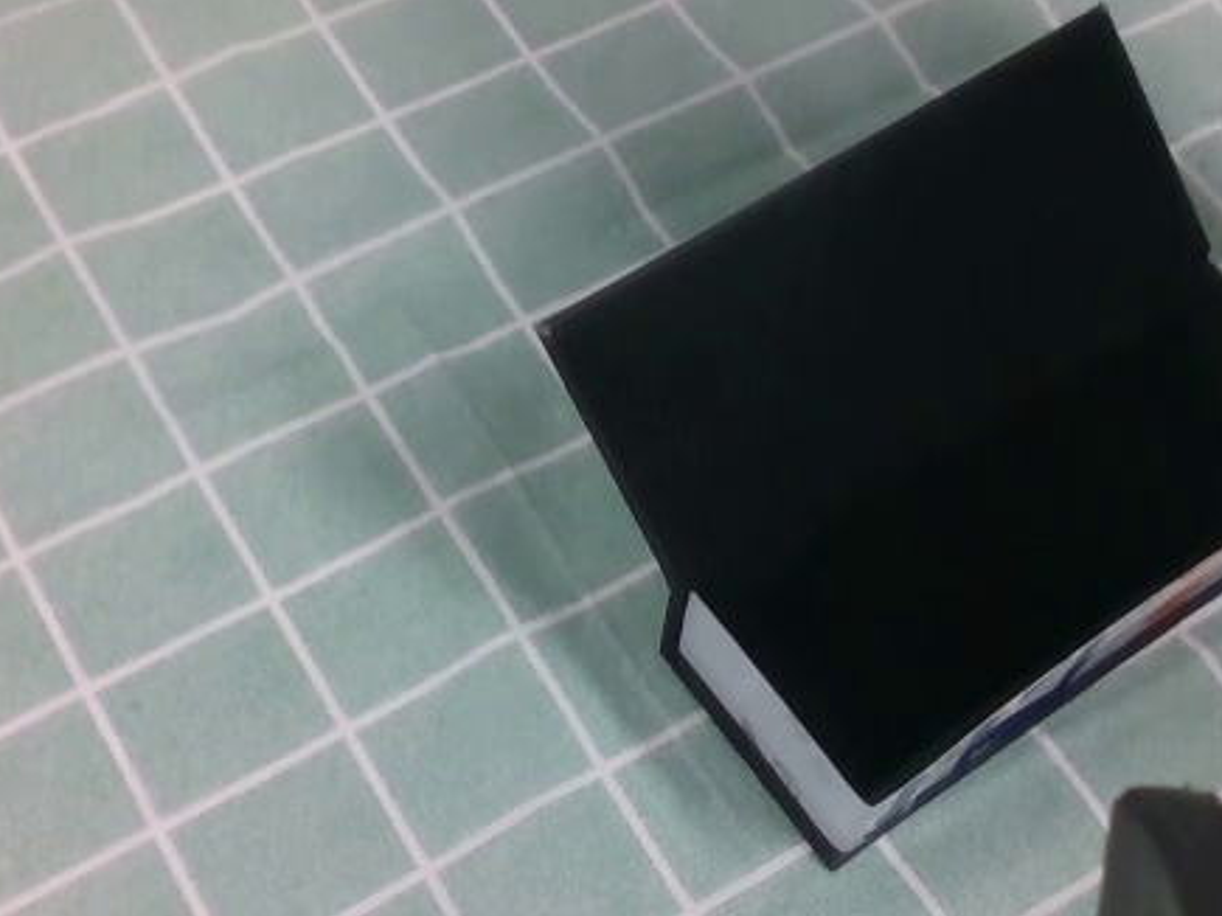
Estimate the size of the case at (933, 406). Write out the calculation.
Physical size ≈ 13.5 cm
Edges: (784, 185), (1109, 668)
Apparent size = √((1109 - 784)² + (668 - 185)²) = 582 px
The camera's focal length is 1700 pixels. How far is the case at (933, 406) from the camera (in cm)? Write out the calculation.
Distance = focal length · physical size / apparent size = 1700 · 13.5 / 582 = 39.4 cm
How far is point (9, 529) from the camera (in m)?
0.417
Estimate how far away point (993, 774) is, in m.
0.402
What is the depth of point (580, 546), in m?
0.422
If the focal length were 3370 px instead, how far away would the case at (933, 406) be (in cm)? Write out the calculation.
Distance = focal length · physical size / apparent size = 3370 · 13.5 / 582 = 78.2 cm
